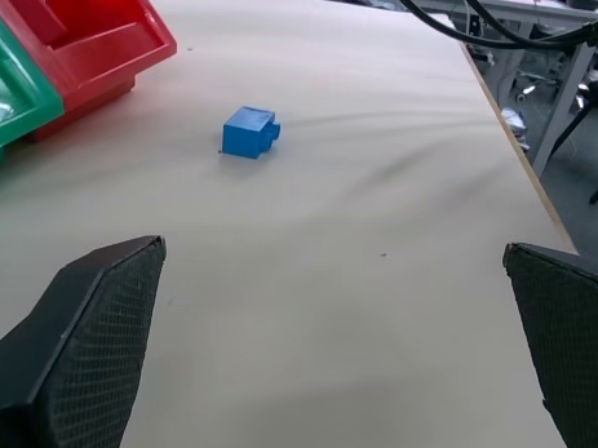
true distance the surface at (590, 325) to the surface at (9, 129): 20.5 centimetres.
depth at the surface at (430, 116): 35.5 centimetres.
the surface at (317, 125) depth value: 31.1 centimetres.
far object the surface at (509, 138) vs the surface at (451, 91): The surface at (451, 91).
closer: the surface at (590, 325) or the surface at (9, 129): The surface at (590, 325).
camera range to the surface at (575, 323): 7.8 centimetres.
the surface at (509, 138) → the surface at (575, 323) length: 28.5 centimetres.
